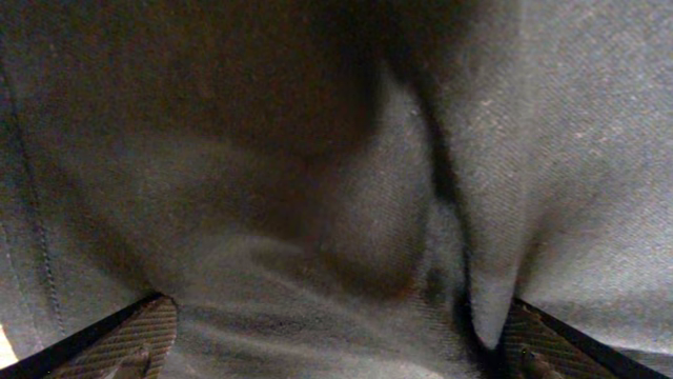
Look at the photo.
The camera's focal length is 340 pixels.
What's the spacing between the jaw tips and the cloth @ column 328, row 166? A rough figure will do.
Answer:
About 4 cm from the cloth @ column 328, row 166.
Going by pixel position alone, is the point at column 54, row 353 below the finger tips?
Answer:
Yes.
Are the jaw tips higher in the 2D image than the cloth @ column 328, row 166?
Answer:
No.
